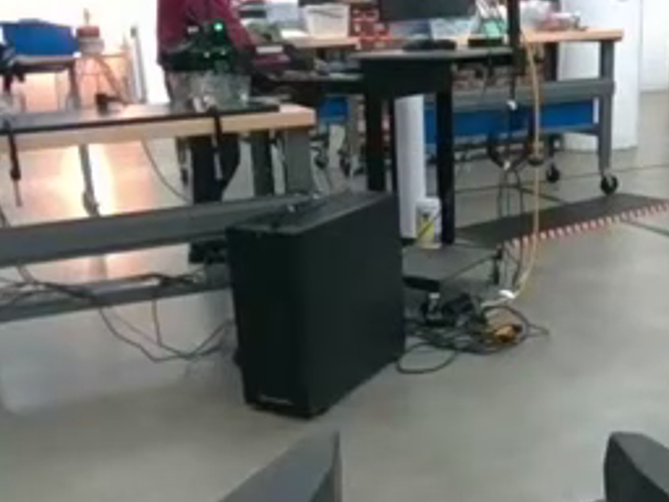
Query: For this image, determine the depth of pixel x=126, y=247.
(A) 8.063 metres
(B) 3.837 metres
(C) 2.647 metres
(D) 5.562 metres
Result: (C) 2.647 metres
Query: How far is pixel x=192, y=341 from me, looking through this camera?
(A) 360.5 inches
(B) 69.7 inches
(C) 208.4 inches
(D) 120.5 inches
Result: (D) 120.5 inches
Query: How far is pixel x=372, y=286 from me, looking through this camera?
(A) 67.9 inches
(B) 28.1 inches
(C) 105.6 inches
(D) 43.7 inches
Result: (C) 105.6 inches
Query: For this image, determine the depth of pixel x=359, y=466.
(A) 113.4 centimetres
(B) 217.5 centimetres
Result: (B) 217.5 centimetres
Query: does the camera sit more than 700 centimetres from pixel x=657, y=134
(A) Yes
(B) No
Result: (B) No
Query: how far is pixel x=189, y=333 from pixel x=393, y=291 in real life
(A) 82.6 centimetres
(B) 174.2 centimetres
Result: (A) 82.6 centimetres
